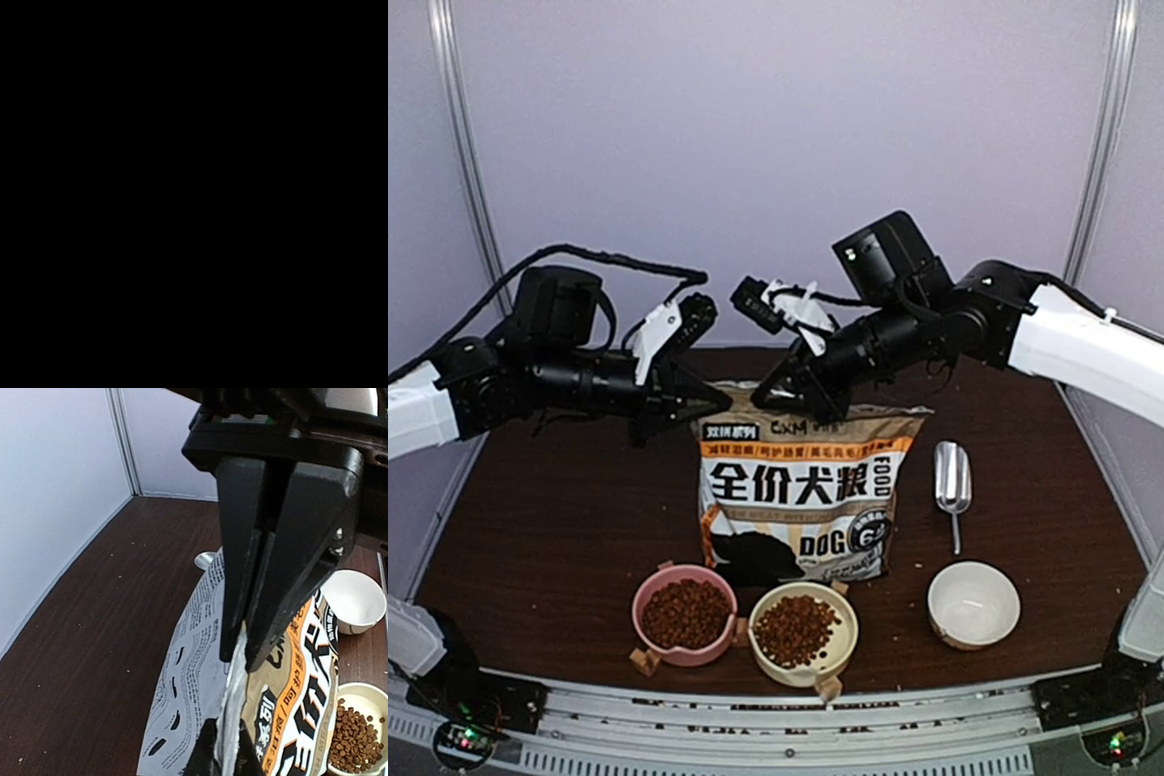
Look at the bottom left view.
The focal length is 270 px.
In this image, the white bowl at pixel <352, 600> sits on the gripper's right.
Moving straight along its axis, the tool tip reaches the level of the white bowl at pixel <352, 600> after 13.4 inches.
